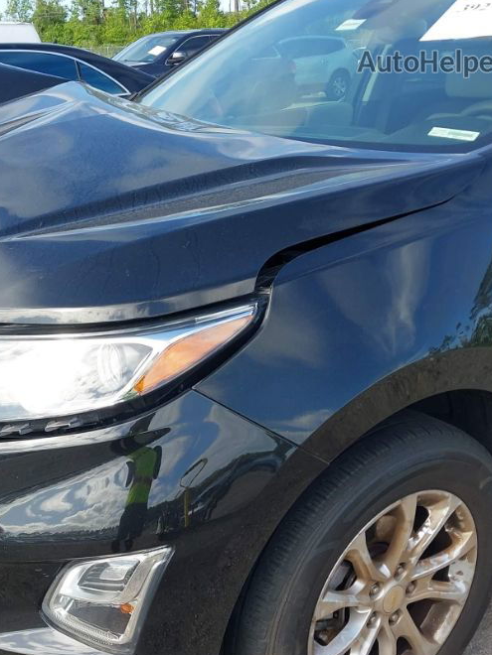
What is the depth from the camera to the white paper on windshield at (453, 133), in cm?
203.5
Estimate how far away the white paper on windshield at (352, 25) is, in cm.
256.2
